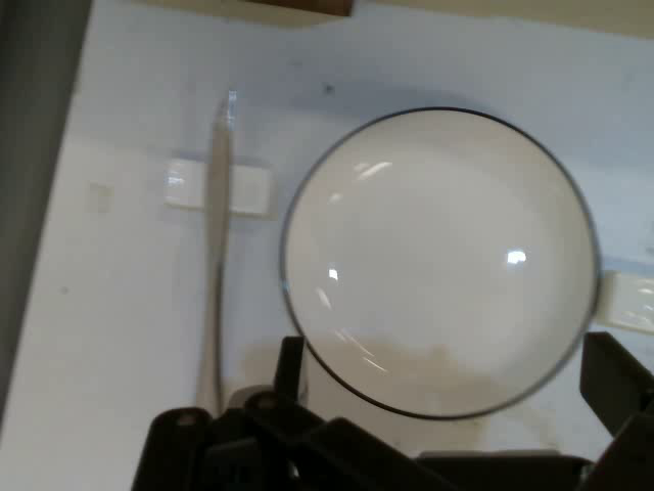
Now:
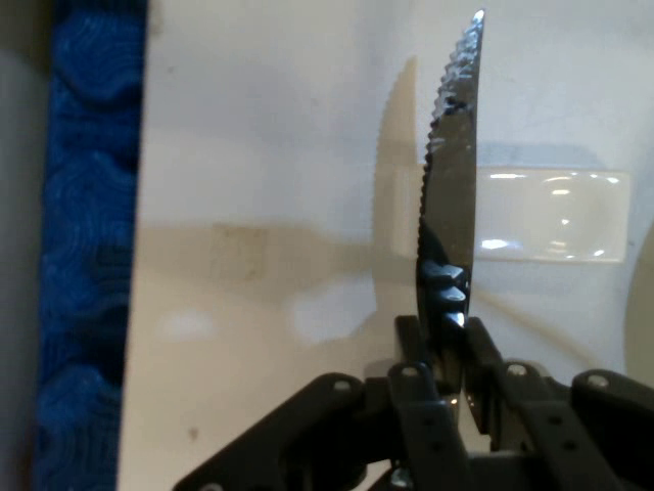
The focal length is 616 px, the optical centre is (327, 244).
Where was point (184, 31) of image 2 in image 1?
[87, 93]
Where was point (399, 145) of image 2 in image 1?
[178, 153]
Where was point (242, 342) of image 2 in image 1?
[94, 245]
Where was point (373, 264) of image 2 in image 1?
[160, 211]
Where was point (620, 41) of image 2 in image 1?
[287, 109]
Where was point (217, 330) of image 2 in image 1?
[83, 238]
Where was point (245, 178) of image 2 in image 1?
[105, 163]
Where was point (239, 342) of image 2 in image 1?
[92, 245]
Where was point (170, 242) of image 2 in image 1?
[67, 192]
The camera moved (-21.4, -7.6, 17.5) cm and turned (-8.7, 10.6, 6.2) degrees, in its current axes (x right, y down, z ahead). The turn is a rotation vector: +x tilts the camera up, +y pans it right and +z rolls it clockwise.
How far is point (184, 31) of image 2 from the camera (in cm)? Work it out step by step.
Same point in image 1: (87, 93)
Lens distortion: small
Corrected for the turn = (87, 93) rotated by (8.7, -10.6, -6.2) degrees = (-97, 6)
Shift in x = -97 - 184 = -281 px
Pixels from centre = -97 - 327 = -424 px
Depth = (focal length · move right - pixels from centre · move ahead) / shift = (616 · (-21.4) - (-424) · 17.5) / (-281) = (-13182.4 - (-7420)) / (-281) = -5762.4 / (-281) = 20.5 cm
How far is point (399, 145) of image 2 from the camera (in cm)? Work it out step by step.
Same point in image 1: (178, 153)
Lens distortion: small
Corrected for the turn = (178, 153) rotated by (8.7, -10.6, -6.2) degrees = (27, 70)
Shift in x = 27 - 399 = -372 px
Pixels from centre = 27 - 327 = -300 px
Depth = (focal length · move right - pixels from centre · move ahead) / shift = (616 · (-21.4) - (-300) · 17.5) / (-372) = (-13182.4 - (-5250)) / (-372) = -7932.4 / (-372) = 21.3 cm
